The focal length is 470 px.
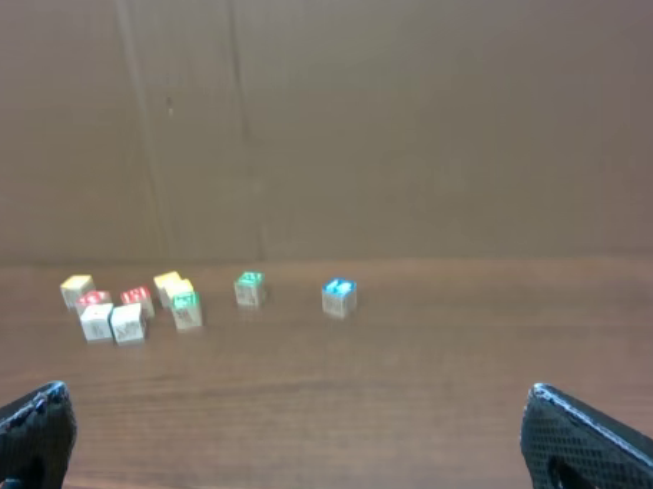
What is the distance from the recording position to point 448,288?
569mm

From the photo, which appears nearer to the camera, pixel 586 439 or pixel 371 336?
pixel 586 439

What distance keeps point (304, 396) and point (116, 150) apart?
442 mm

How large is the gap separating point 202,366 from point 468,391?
0.252 metres

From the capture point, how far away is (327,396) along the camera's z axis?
414 mm

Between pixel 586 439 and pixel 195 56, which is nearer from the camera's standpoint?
pixel 586 439

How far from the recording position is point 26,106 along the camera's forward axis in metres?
0.619

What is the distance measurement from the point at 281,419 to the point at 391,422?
9.1 centimetres

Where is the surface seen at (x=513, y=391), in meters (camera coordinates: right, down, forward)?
(0.158, 0.125, 0.408)

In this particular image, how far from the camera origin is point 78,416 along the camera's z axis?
1.330 feet

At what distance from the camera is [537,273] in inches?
23.15

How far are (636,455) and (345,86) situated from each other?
0.546 meters

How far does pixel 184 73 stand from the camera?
0.579 m

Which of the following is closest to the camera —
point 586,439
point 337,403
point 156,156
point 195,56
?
point 586,439

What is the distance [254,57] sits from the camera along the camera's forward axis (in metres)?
0.563

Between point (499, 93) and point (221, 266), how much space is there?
42.6 centimetres

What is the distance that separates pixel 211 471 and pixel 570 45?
0.559m

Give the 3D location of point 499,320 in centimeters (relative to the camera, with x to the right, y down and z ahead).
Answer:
(18.0, 8.0, 50.1)

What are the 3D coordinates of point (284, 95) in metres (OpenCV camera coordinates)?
(-0.054, -0.188, 0.578)

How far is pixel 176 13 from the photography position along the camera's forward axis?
1.804 ft

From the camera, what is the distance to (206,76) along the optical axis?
0.578 m

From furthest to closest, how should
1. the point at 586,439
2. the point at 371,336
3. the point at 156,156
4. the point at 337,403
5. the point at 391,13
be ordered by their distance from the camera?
the point at 156,156, the point at 391,13, the point at 371,336, the point at 337,403, the point at 586,439
